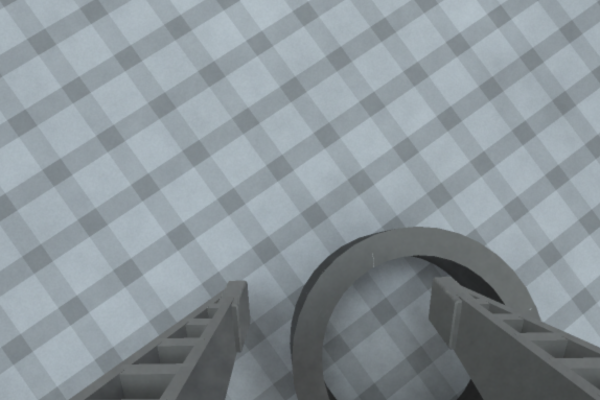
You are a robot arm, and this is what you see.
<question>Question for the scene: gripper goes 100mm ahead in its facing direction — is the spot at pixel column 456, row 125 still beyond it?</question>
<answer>nope</answer>
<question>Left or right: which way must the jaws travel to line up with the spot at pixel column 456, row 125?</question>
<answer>Pretty sure it's right.</answer>
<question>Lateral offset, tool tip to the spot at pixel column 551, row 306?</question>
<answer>That's 103mm to the right.</answer>
